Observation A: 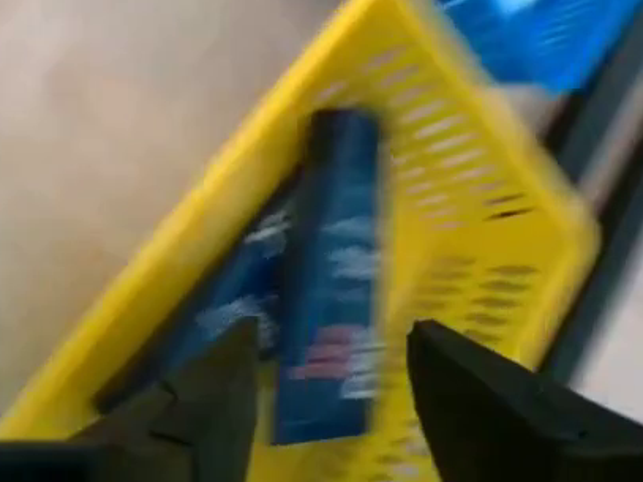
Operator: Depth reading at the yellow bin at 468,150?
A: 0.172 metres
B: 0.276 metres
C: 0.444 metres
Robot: A
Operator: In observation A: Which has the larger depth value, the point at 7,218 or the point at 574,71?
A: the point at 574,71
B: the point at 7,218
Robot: A
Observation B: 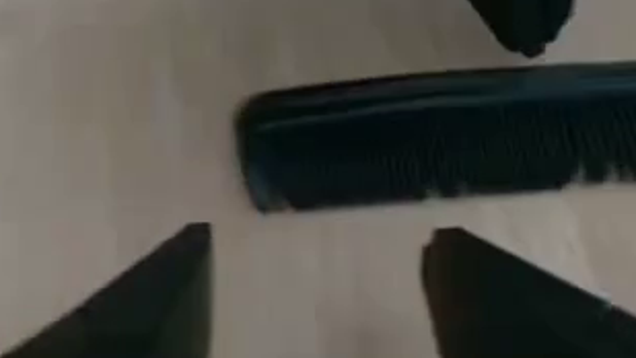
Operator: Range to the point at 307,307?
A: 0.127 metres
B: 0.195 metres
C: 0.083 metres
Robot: A
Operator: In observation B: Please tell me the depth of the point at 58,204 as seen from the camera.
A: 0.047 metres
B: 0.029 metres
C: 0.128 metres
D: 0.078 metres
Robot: C
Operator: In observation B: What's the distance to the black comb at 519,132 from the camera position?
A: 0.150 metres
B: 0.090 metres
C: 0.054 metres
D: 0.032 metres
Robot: A
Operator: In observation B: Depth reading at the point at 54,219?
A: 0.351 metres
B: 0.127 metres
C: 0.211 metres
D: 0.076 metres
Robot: B
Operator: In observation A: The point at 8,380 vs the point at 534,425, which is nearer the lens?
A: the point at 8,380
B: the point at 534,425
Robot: B
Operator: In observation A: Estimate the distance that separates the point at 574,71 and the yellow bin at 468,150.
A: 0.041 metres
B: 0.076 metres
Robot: A
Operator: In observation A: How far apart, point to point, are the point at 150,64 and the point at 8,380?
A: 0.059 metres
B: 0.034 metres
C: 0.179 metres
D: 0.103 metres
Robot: D
